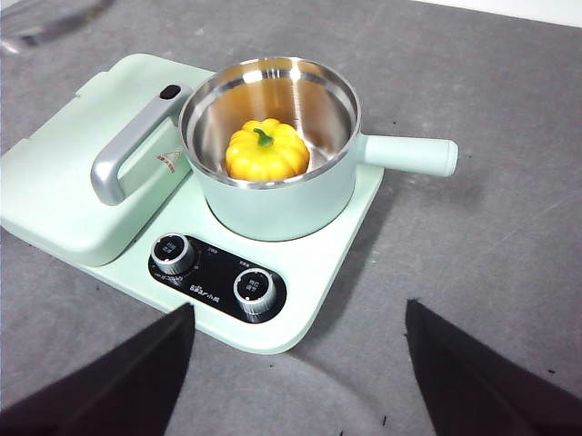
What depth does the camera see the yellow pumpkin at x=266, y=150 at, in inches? around 14.8 inches
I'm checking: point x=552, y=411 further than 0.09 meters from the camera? no
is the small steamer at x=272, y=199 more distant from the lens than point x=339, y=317 no
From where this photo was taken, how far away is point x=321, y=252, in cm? around 36.8 centimeters
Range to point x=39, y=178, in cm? around 40.1 centimeters
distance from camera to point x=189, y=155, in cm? around 33.0 centimeters
